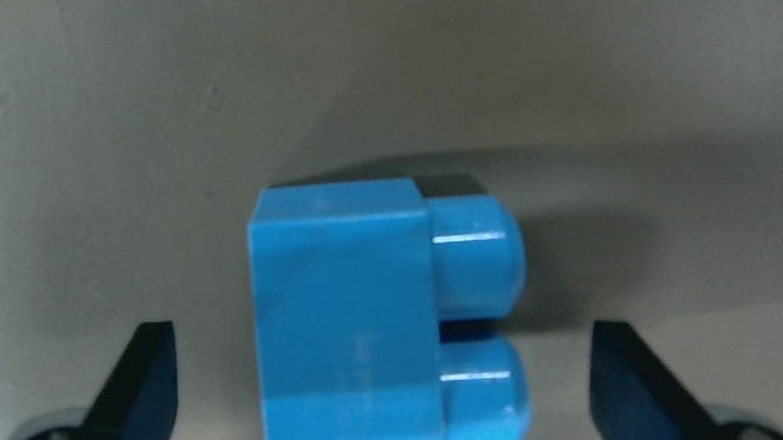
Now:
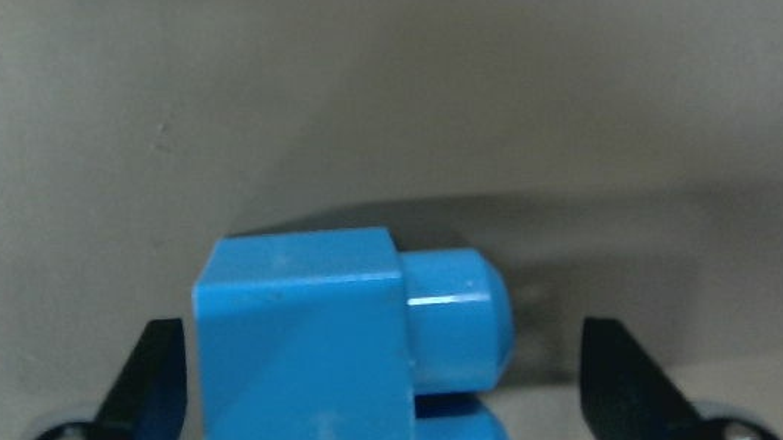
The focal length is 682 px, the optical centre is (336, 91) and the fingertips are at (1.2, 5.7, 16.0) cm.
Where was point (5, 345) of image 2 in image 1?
[74, 284]
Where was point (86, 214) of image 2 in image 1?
[145, 167]
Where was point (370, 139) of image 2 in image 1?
[398, 99]
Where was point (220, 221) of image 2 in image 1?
[264, 173]
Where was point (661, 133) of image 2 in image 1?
[659, 92]
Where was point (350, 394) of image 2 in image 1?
[384, 317]
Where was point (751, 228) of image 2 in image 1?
[736, 181]
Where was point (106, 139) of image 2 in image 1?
[163, 100]
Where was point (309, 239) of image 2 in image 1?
[344, 188]
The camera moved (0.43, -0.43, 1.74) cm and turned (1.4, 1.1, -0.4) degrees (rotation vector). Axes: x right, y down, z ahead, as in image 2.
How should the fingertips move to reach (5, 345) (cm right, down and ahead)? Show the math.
Match in image 1: (74, 284)
Lens distortion: small
With the camera's turn undone = (74, 284) rotated by (-1.4, -1.1, 0.4) degrees = (55, 302)
Parallax in x = 55 - 5 = 50 px
Pixels from centre = 55 - 336 = -281 px
Depth = (focal length * move right - pixels from centre * move ahead) / parallax = (682 * 0.43 - (-281) * 1.74) / 50 = (293.26 - (-488.94)) / 50 = 782.2 / 50 = 15.6 cm
Right of the camera = (x - centre x) * depth / focal length = (5 - 336) * 15.6 / 682 = -7.6 cm
Down from the camera = (y - centre y) * depth / focal length = (345 - 91) * 15.6 / 682 = 5.8 cm
Offset = (right, down, depth) - fingertips = (-7.6, 5.8, 15.6) - (1.2, 5.7, 16.0) = (-8.8, 0.1, -0.4) cm
If I closed now, would that point be between the fingertips? no
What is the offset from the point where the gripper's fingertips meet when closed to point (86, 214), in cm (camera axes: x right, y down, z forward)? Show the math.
Match in image 1: (145, 167)
Lens distortion: small
With the camera's turn undone = (145, 167) rotated by (-1.4, -1.1, 0.4) degrees = (130, 183)
Parallax in x = 130 - 86 = 44 px
Pixels from centre = 130 - 336 = -206 px
Depth = (focal length * move right - pixels from centre * move ahead) / parallax = (682 * 0.43 - (-206) * 1.74) / 44 = (293.26 - (-358.44)) / 44 = 651.7 / 44 = 14.8 cm
Right of the camera = (x - centre x) * depth / focal length = (86 - 336) * 14.8 / 682 = -5.4 cm
Down from the camera = (y - centre y) * depth / focal length = (214 - 91) * 14.8 / 682 = 2.7 cm
Offset = (right, down, depth) - fingertips = (-5.4, 2.7, 14.8) - (1.2, 5.7, 16.0) = (-6.6, -3.0, -1.2) cm
If I closed now, would that point be between the fingertips? no
